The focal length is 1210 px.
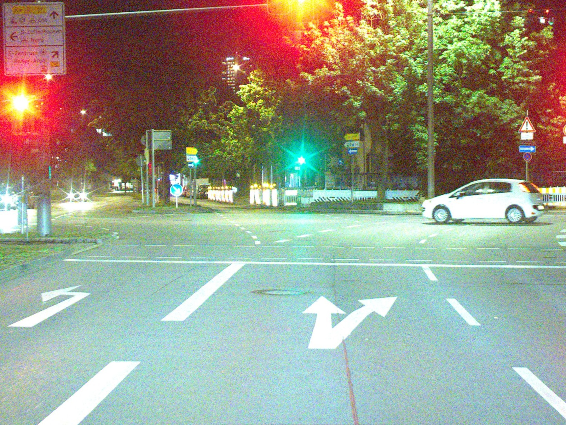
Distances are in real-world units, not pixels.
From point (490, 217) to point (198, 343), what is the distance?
28.9 m

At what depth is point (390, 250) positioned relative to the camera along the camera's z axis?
27.3 meters

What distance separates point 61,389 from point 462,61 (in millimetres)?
50166

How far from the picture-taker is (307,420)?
8.03 metres

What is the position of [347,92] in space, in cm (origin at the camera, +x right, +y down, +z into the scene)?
(327, -606, 6157)

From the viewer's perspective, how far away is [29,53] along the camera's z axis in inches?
1167

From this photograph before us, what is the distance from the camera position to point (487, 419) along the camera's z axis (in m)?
8.16

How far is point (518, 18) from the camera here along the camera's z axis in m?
65.2

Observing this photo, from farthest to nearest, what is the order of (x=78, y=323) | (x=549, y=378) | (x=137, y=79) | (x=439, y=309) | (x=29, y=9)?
(x=137, y=79), (x=29, y=9), (x=439, y=309), (x=78, y=323), (x=549, y=378)

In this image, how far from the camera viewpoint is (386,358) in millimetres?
10967

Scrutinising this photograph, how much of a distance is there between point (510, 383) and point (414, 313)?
5.11 meters

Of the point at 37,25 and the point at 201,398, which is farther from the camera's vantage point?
the point at 37,25

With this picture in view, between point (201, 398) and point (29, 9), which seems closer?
point (201, 398)

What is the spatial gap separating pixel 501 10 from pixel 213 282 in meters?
43.3

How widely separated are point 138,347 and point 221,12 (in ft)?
61.1

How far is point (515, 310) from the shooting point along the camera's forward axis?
49.0ft

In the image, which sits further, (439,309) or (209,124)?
(209,124)

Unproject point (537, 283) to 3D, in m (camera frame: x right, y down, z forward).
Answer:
(3.97, 1.10, 18.88)

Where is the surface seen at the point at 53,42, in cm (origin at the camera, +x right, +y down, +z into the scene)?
(-560, -413, 2966)

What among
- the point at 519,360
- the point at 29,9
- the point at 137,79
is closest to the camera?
the point at 519,360

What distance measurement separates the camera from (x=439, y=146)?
55.4 metres

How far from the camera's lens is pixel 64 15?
29.7 m

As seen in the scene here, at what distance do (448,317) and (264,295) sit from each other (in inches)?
132
